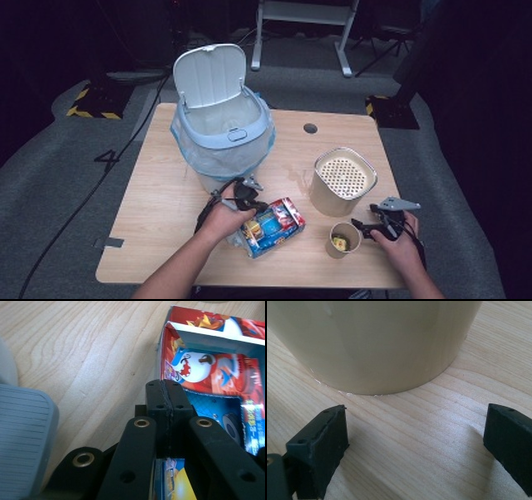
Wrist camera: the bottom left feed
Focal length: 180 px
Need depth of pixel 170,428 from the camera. 8.4 cm
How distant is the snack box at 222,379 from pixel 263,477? 10.5 cm
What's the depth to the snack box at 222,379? 13.6 cm
